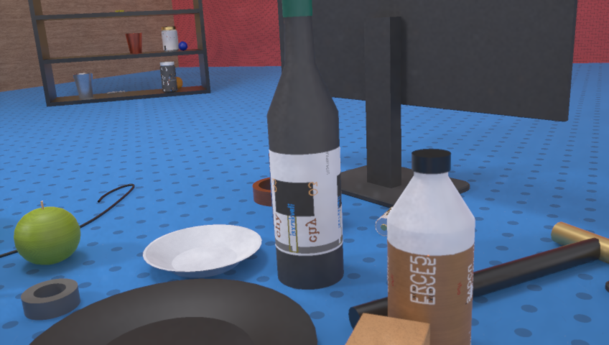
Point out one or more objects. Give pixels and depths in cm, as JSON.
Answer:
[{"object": "bottle", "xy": [304, 162], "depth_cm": 54.7}, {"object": "plate", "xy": [202, 250], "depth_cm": 69.3}, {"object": "monitor", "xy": [439, 68], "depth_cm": 79.7}]

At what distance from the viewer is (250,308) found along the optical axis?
530 millimetres

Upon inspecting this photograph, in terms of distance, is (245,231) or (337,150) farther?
(245,231)

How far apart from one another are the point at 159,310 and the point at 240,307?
3.24 inches

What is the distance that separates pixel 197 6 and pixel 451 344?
2.183 metres

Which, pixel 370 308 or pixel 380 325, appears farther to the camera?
pixel 370 308

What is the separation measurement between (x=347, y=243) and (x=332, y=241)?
0.126 m

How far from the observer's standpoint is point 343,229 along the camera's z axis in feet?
2.457

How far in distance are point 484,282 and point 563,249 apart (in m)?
0.119

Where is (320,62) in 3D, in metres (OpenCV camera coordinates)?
(0.030, -0.203, 0.998)

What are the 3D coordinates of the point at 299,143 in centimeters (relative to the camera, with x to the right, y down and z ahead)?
(-0.5, -2.9, 54.2)

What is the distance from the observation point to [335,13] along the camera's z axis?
941 mm

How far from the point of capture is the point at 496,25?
2.338 feet

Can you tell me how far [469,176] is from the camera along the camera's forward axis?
0.965 m

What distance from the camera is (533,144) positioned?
3.840ft

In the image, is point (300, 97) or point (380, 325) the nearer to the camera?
point (380, 325)

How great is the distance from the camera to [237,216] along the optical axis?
821mm

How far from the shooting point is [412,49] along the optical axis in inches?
32.58
